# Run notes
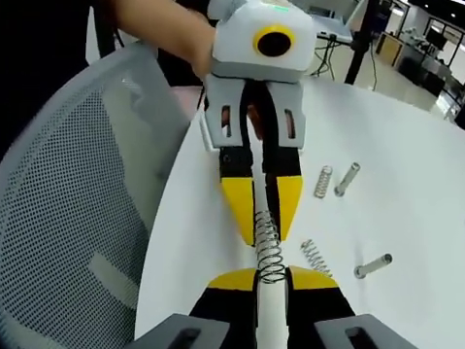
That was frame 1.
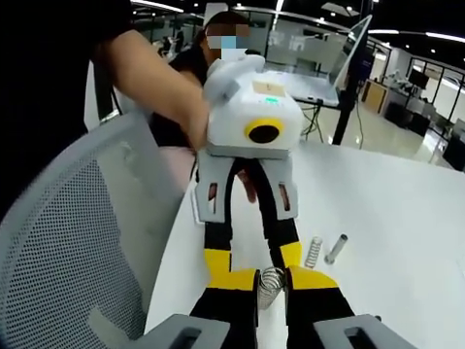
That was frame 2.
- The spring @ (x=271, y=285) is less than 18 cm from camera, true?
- Yes
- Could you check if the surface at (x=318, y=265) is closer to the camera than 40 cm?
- Yes
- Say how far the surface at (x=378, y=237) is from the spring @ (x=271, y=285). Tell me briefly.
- Estimated: 30.1 cm.
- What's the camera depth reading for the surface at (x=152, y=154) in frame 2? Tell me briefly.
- About 31.5 cm.
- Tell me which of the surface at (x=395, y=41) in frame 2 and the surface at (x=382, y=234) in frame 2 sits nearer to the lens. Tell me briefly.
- Looks like the surface at (x=382, y=234) in frame 2.
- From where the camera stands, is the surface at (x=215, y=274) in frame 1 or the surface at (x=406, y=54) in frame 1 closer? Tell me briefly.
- The closer one is the surface at (x=215, y=274) in frame 1.
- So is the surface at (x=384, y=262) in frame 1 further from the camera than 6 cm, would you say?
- Yes
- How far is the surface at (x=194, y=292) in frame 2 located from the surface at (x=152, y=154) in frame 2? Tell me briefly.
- 21.4 cm or so.
